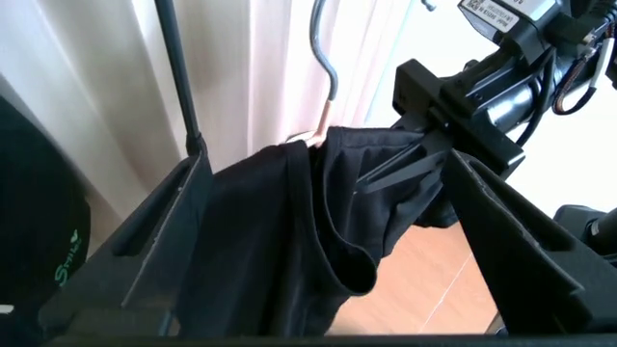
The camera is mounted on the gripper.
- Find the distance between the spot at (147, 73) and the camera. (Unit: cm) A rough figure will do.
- 55 cm
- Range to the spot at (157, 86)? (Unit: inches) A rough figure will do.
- 23 in
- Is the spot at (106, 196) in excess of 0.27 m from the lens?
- yep
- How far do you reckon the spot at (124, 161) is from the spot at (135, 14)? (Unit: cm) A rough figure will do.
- 31 cm
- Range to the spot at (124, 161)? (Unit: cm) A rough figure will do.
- 66 cm
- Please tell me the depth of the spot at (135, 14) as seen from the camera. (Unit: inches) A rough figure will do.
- 19 in
